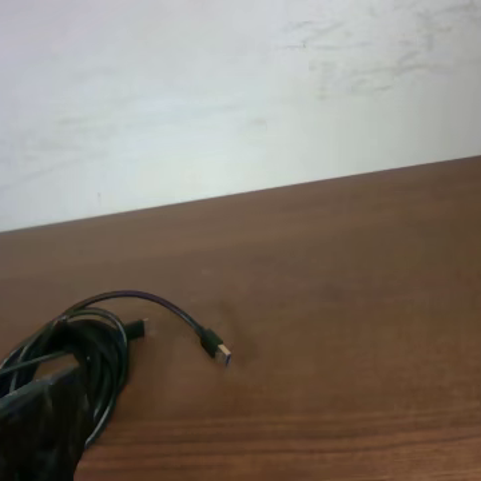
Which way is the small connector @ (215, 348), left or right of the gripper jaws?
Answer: left
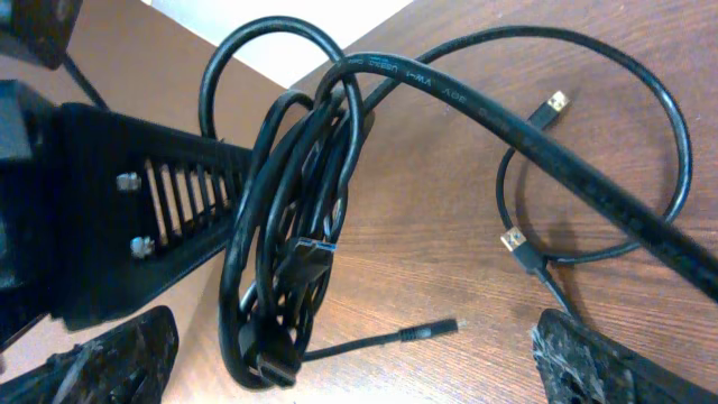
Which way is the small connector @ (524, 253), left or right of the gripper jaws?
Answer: right
